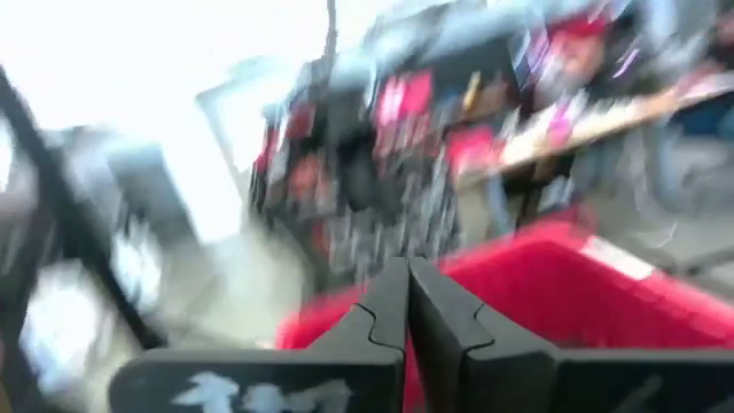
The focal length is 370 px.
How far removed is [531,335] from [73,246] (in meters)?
0.73

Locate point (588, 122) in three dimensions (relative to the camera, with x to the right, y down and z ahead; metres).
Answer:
(1.378, -0.540, 2.293)

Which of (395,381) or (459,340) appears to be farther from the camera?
(459,340)

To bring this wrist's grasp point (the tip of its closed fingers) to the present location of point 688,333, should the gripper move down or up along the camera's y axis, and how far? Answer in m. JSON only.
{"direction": "down", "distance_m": 0.091}

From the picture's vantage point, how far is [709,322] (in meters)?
0.30

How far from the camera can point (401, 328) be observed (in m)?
0.06

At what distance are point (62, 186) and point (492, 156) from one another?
2.15 m

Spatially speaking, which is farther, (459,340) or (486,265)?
(486,265)

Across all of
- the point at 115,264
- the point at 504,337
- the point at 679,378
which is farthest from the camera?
the point at 115,264

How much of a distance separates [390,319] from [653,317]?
41.8cm

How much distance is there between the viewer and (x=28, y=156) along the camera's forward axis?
1.814 ft

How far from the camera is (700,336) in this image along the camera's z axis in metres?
0.31

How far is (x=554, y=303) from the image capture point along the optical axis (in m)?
0.54

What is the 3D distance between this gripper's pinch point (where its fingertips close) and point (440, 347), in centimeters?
3.9

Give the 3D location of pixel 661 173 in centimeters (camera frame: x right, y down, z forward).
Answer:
(212.3, -25.3, 265.4)

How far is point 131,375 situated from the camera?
3.4 centimetres

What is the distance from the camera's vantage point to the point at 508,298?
552mm

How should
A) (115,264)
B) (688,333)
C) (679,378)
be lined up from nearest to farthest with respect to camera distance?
(679,378) < (688,333) < (115,264)

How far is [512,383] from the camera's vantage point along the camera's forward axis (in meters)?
0.04

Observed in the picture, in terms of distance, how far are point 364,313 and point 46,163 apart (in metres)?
0.71

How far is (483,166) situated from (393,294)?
2261 mm

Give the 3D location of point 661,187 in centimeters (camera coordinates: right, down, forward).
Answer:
(215.0, -15.5, 268.6)

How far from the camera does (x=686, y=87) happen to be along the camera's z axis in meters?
2.34

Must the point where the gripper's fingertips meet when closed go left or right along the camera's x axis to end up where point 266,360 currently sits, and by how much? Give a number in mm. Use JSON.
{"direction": "left", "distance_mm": 20}

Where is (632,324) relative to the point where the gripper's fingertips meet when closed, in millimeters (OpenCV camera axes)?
(277, 107, 289)

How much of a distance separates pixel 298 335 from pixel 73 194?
1.413ft

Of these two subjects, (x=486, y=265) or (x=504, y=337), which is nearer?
(x=504, y=337)
